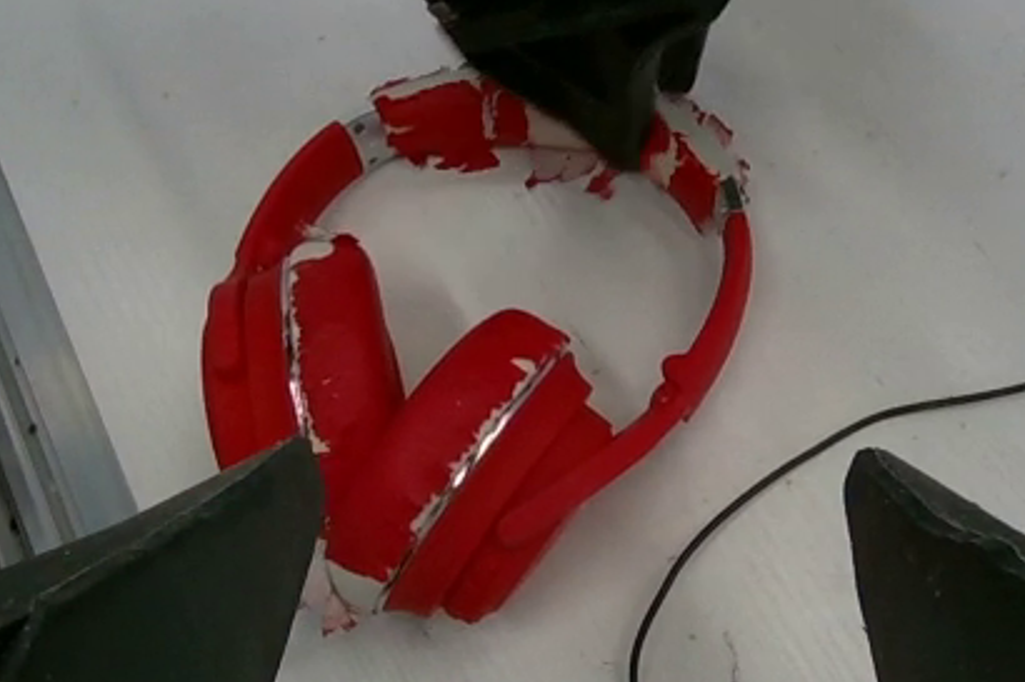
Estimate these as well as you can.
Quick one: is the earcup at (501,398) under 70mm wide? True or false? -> True.
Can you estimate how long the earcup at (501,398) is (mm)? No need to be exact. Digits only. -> 78
